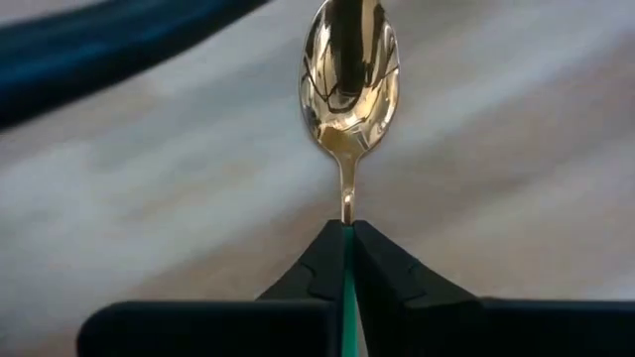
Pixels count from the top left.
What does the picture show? A shiny gold spoon with a green handle is at the black gripper's fingers, above a blurry streaked surface with a dark curved object at the upper left.
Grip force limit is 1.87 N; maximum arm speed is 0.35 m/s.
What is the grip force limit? 1.87 N
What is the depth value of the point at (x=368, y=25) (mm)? 110
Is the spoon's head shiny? Yes, it is shiny.
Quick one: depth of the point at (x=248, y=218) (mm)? 117
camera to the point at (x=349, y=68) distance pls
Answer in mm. 110
